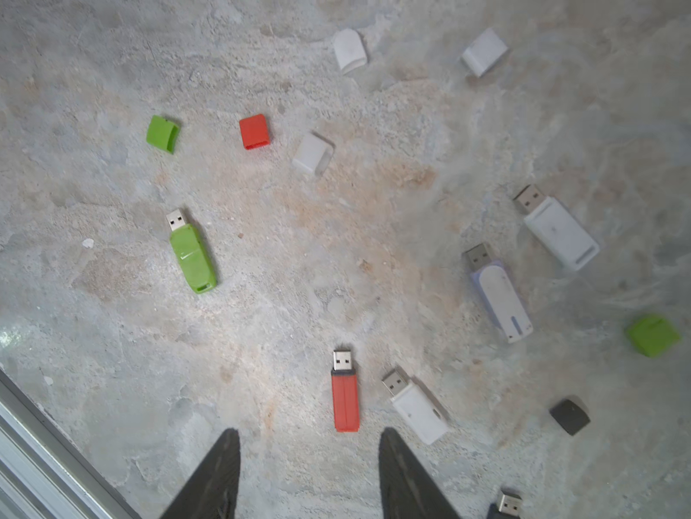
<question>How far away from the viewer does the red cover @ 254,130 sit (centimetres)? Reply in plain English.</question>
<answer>The red cover @ 254,130 sits about 19.0 cm away.</answer>
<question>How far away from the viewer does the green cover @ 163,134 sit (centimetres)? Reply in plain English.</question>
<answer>The green cover @ 163,134 sits about 18.8 cm away.</answer>
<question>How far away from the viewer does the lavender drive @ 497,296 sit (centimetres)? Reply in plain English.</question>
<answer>The lavender drive @ 497,296 sits about 19.2 cm away.</answer>
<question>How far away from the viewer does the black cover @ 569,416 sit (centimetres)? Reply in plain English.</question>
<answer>The black cover @ 569,416 sits about 20.0 cm away.</answer>
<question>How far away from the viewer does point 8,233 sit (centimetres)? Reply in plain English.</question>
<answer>Point 8,233 sits about 19.5 cm away.</answer>
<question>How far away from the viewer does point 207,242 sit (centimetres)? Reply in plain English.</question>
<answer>Point 207,242 sits about 19.8 cm away.</answer>
